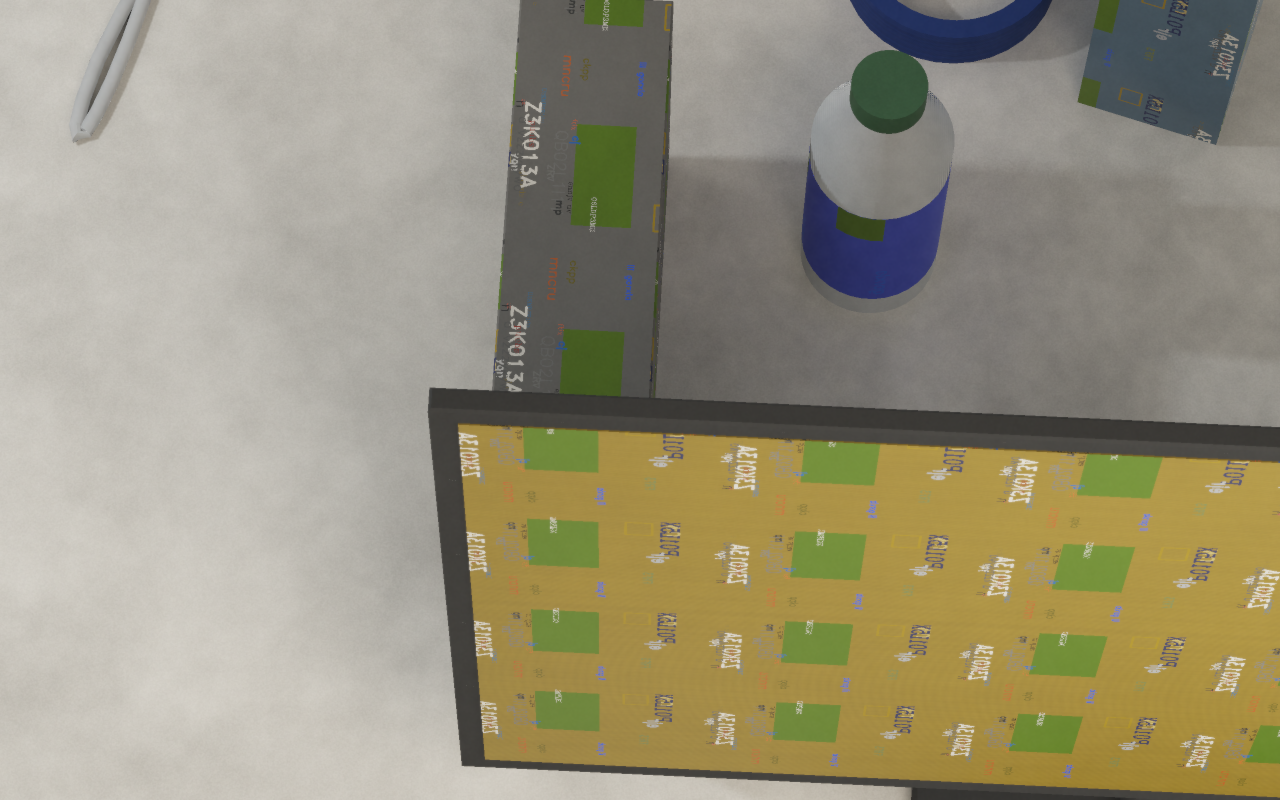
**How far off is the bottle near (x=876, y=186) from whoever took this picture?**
roughly 1.79 m

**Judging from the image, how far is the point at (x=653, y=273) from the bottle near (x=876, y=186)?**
roughly 0.11 m

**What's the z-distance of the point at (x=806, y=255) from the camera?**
roughly 1.89 m

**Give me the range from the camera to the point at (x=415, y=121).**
roughly 1.93 m

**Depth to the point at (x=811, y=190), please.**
roughly 1.83 m

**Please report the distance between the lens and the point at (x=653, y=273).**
roughly 1.74 m

